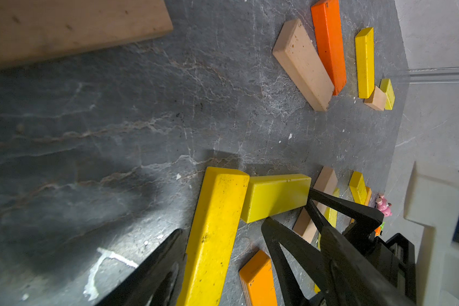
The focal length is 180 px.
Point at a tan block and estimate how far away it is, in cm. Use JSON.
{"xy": [295, 54], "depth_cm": 14.3}
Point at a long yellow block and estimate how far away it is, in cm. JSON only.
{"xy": [364, 39], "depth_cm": 24.2}
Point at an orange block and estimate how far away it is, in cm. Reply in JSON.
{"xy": [255, 274], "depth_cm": 15.6}
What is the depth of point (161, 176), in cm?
10.1
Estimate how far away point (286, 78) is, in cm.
16.2
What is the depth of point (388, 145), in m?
0.534
